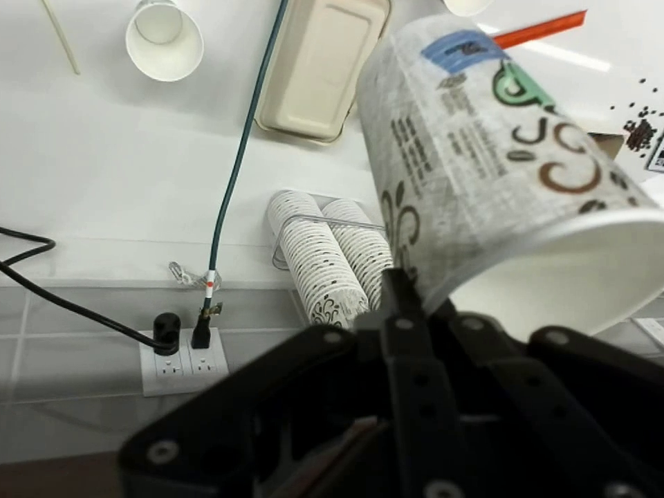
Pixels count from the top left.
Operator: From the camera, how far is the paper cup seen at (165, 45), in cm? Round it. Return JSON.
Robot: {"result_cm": 61}
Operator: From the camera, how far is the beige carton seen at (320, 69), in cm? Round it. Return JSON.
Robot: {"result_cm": 71}
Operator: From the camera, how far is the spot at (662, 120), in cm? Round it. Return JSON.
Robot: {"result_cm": 111}
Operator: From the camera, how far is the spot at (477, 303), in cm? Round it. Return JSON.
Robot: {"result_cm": 20}
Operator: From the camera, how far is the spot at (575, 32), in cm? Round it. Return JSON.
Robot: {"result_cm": 91}
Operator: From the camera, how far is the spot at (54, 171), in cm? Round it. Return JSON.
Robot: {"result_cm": 74}
